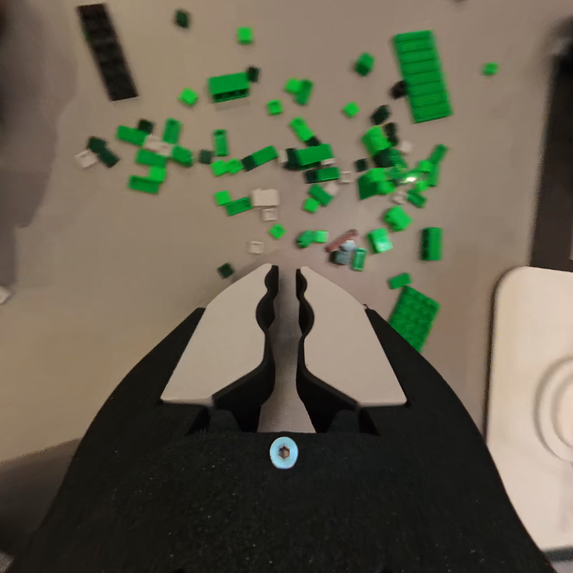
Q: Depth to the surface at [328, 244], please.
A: around 0.169 meters
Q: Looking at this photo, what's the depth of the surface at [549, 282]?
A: around 0.199 meters
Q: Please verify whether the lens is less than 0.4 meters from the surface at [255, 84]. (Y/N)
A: Y
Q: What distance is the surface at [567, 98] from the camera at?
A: around 0.208 meters
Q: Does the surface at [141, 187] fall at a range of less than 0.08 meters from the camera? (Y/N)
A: N
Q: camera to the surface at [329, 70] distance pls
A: around 0.169 meters
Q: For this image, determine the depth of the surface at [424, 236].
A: around 0.182 meters
